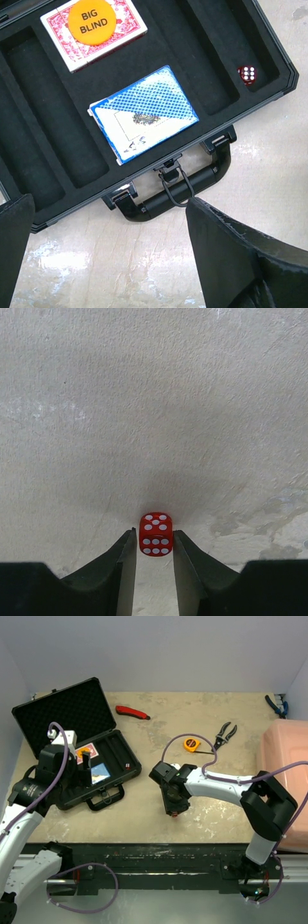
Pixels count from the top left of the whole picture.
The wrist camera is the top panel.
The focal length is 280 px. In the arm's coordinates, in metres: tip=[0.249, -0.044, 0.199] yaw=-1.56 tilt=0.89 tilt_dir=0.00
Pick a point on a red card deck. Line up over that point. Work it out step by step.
Red card deck: pixel (62, 54)
Going straight down, the gripper lands at: (114, 186)
Error right in the image ≈ -0.053 m
Error up in the image ≈ 0.135 m
Image right, in the arm's axes = (cos(yaw), sin(yaw)) = (cos(-1.56), sin(-1.56)) = (0.011, -1.000)
Image up, in the arm's axes = (-sin(yaw), cos(yaw)) = (1.000, 0.011)
Move = error right * image right + error up * image up = -0.053 * (0.011, -1.000) + 0.135 * (1.000, 0.011) = (0.134, 0.054) m
New position = tip + move = (0.249, -0.044) + (0.134, 0.054) = (0.383, 0.010) m
Length of the move = sqrt(0.134^2 + 0.054^2) = 0.144 m
Lined up before the move (within 0.02 m)? 0.144 >= 0.02, so no
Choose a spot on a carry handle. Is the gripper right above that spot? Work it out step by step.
Carry handle: pixel (175, 193)
Going straight down, the gripper lands at: (114, 186)
Error right in the image ≈ 0.070 m
Error up in the image ≈ -0.010 m
Image right, in the arm's axes = (cos(yaw), sin(yaw)) = (cos(-1.56), sin(-1.56)) = (0.011, -1.000)
Image up, in the arm's axes = (-sin(yaw), cos(yaw)) = (1.000, 0.011)
Move = error right * image right + error up * image up = 0.070 * (0.011, -1.000) + (-0.010) * (1.000, 0.011) = (-0.009, -0.070) m
New position = tip + move = (0.249, -0.044) + (-0.009, -0.070) = (0.240, -0.114) m
Length of the move = sqrt((-0.009)^2 + (-0.070)^2) = 0.071 m
Lined up (within 0.02 m)? 0.071 >= 0.02, so no
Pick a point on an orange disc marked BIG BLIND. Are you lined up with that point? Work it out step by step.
Orange disc marked BIG BLIND: pixel (90, 21)
Going straight down, the gripper lands at: (114, 186)
Error right in the image ≈ -0.024 m
Error up in the image ≈ 0.167 m
Image right, in the arm's axes = (cos(yaw), sin(yaw)) = (cos(-1.56), sin(-1.56)) = (0.011, -1.000)
Image up, in the arm's axes = (-sin(yaw), cos(yaw)) = (1.000, 0.011)
Move = error right * image right + error up * image up = -0.024 * (0.011, -1.000) + 0.167 * (1.000, 0.011) = (0.167, 0.026) m
New position = tip + move = (0.249, -0.044) + (0.167, 0.026) = (0.416, -0.018) m
Length of the move = sqrt(0.167^2 + 0.026^2) = 0.169 m
Lined up (within 0.02 m)? 0.169 >= 0.02, so no
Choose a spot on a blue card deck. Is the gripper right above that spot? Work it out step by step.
Blue card deck: pixel (145, 112)
Going straight down, the gripper lands at: (114, 186)
Error right in the image ≈ 0.031 m
Error up in the image ≈ 0.075 m
Image right, in the arm's axes = (cos(yaw), sin(yaw)) = (cos(-1.56), sin(-1.56)) = (0.011, -1.000)
Image up, in the arm's axes = (-sin(yaw), cos(yaw)) = (1.000, 0.011)
Move = error right * image right + error up * image up = 0.031 * (0.011, -1.000) + 0.075 * (1.000, 0.011) = (0.075, -0.030) m
New position = tip + move = (0.249, -0.044) + (0.075, -0.030) = (0.324, -0.074) m
Length of the move = sqrt(0.075^2 + (-0.030)^2) = 0.081 m
Lined up (within 0.02 m)? 0.081 >= 0.02, so no
